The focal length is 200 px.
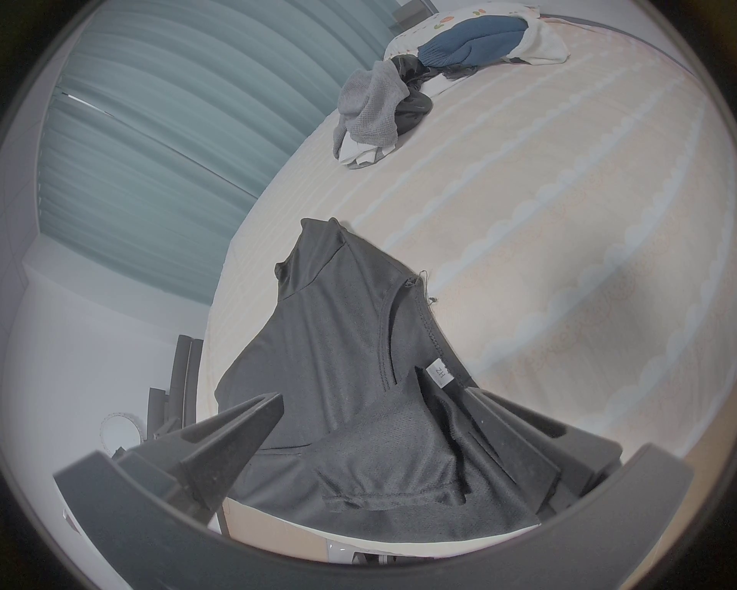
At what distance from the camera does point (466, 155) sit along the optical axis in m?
0.19

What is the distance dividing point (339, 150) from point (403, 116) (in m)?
0.18

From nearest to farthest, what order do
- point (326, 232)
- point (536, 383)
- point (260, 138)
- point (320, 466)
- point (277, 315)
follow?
1. point (536, 383)
2. point (320, 466)
3. point (326, 232)
4. point (277, 315)
5. point (260, 138)

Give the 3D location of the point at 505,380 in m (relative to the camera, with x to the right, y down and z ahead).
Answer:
(0.093, 0.057, 0.112)

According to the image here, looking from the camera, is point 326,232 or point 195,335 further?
point 195,335

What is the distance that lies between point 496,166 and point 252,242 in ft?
2.63

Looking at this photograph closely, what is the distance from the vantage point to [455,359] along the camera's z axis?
5.37 inches

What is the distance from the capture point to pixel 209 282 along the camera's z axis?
72.56 inches

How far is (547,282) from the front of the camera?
111mm

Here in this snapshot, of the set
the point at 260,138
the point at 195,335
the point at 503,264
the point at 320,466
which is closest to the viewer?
the point at 503,264

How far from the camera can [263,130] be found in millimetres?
968

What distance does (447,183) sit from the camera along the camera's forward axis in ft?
0.64

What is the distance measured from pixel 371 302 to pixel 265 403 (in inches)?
5.48

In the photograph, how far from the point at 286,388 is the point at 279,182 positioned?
0.94 metres

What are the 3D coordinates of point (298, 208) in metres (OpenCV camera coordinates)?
(-0.175, -0.220, 0.464)

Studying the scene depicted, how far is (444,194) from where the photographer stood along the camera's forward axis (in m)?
0.19

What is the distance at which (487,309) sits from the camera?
0.444ft

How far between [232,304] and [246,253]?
21.9 centimetres

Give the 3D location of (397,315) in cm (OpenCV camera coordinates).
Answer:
(2.6, 1.7, 17.8)

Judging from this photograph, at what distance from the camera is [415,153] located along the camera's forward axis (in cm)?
24.6

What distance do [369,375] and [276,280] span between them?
31.0 centimetres

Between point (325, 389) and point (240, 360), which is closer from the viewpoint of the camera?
point (325, 389)

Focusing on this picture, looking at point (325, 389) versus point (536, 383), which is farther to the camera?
point (325, 389)
